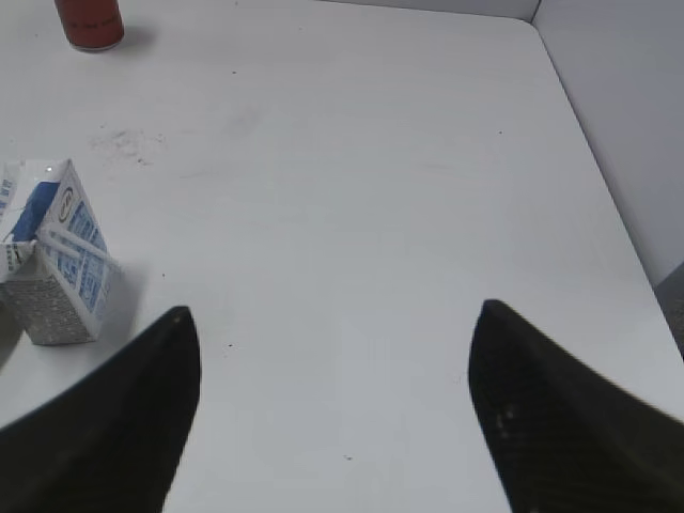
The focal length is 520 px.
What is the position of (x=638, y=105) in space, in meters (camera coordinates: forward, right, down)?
(0.472, 0.262, -0.118)

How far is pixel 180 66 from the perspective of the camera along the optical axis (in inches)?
21.75

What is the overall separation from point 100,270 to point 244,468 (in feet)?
0.539

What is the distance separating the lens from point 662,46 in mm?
447

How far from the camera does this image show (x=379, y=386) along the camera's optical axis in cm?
34.1

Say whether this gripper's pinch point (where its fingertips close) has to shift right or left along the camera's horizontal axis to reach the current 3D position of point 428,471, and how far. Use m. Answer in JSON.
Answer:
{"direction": "right", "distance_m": 0.050}

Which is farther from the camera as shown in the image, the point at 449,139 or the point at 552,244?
the point at 449,139

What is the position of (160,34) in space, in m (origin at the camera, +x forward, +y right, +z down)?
(0.588, -0.204, -0.225)

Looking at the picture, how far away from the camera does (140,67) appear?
54.6cm

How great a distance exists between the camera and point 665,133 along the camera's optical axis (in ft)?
1.423

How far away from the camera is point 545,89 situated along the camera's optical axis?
1.862ft

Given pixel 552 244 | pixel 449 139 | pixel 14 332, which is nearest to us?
pixel 14 332

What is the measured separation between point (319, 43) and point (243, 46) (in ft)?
0.278

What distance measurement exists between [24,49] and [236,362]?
1.443 feet

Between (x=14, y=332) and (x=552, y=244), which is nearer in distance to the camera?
(x=14, y=332)

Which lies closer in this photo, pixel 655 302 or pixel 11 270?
pixel 11 270

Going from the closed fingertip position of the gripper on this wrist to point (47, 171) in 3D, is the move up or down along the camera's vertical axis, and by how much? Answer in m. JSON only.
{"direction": "up", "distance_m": 0.063}

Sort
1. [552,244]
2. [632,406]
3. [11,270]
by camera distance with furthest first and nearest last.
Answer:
1. [552,244]
2. [11,270]
3. [632,406]

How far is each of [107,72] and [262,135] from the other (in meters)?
0.187

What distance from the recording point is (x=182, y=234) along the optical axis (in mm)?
412

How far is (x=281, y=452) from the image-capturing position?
0.313 metres

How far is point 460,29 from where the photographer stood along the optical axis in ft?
2.087

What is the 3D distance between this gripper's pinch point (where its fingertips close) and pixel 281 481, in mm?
218

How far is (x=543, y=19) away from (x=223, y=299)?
0.545 m

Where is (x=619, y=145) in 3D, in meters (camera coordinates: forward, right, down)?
(0.493, 0.257, -0.085)

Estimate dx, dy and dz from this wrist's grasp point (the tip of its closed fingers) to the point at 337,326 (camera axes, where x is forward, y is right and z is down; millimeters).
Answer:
(246, -4, 37)

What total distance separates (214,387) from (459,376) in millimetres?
159
